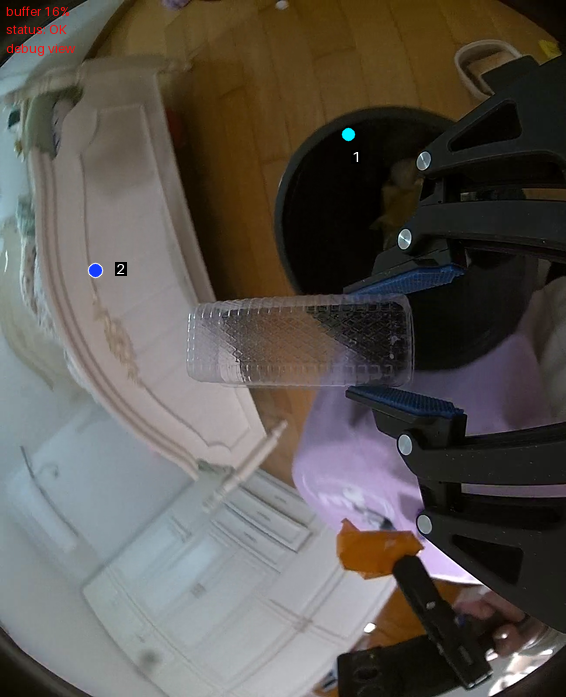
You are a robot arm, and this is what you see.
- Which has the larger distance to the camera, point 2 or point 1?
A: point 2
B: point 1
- A: point 2
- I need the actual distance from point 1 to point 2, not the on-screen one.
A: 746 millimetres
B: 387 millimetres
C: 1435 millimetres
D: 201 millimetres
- A: 746 millimetres
